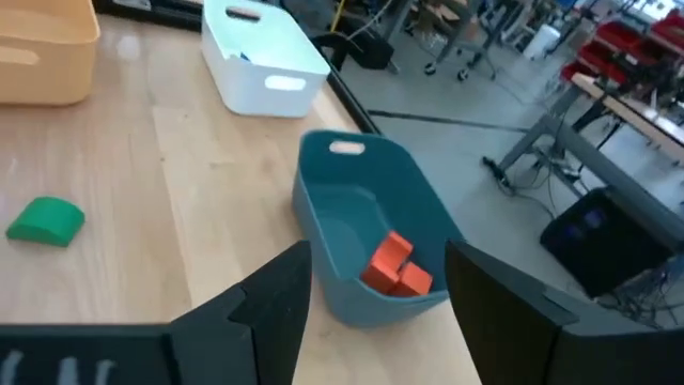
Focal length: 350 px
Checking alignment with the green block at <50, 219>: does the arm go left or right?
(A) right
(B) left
B
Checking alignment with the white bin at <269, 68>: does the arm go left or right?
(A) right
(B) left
B
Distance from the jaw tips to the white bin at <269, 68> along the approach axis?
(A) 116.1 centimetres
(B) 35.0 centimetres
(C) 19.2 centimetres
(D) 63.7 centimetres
B
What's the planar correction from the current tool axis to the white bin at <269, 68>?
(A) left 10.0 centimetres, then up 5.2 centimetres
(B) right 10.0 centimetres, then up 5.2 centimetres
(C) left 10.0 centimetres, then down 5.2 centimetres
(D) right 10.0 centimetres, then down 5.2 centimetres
A
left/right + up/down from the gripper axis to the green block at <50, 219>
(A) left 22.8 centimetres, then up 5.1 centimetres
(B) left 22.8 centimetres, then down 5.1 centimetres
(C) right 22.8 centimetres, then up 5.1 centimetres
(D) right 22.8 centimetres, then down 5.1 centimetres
B
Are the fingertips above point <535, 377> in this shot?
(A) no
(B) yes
B
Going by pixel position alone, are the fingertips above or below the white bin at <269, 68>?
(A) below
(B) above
A
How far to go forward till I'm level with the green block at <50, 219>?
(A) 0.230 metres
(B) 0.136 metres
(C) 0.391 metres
B
